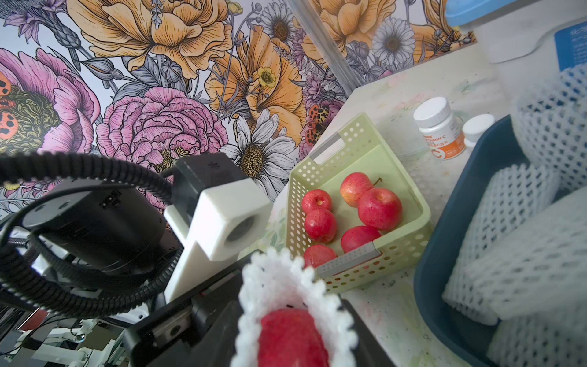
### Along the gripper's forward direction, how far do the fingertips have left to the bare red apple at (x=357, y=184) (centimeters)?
Roughly 25.0 cm.

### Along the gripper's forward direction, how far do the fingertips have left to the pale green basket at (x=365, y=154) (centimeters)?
Roughly 38.6 cm.

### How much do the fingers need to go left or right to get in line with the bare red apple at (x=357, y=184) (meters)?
Right: 0.114 m.

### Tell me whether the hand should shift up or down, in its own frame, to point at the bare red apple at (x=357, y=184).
Down.

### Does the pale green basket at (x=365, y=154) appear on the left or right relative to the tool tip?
Right.

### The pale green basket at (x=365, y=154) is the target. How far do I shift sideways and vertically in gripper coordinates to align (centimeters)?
Right: 17.1 cm, down: 4.9 cm.

